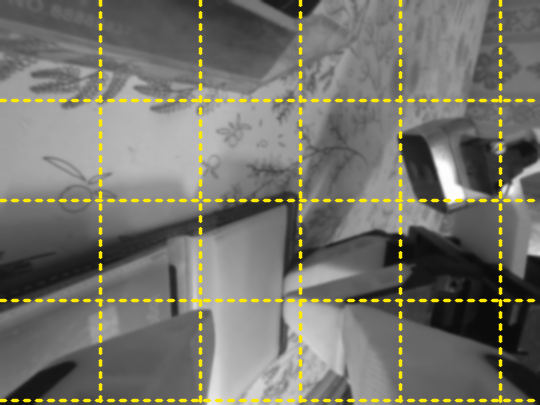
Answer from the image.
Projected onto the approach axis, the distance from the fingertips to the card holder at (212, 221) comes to five centimetres.
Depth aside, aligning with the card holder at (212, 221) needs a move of three centimetres left and one centimetre up.
